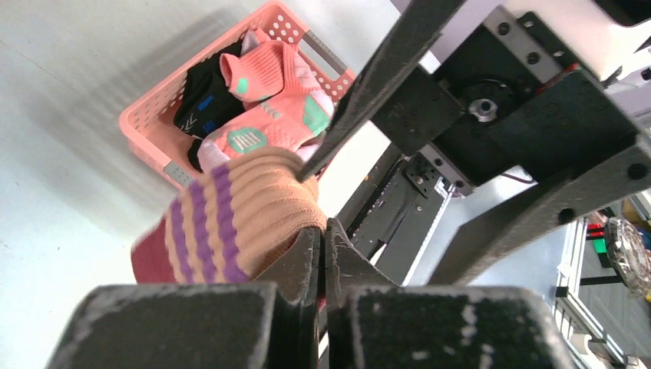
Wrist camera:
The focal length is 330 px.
Next: depth of the spot at pixel [256, 105] minus depth of the spot at pixel [278, 237]. No need to be exact. Spell it out. Answer: thirty-two centimetres
whats closer to the camera the spot at pixel [17, 297] or the spot at pixel [426, 38] Answer: the spot at pixel [426, 38]
Checking: how far is the spot at pixel [482, 232] from my camera right now? No need to be exact. Spell it out. Answer: seventeen centimetres
Which has the larger depth value, the spot at pixel [303, 262] or the spot at pixel [235, 198]? Answer: the spot at pixel [235, 198]
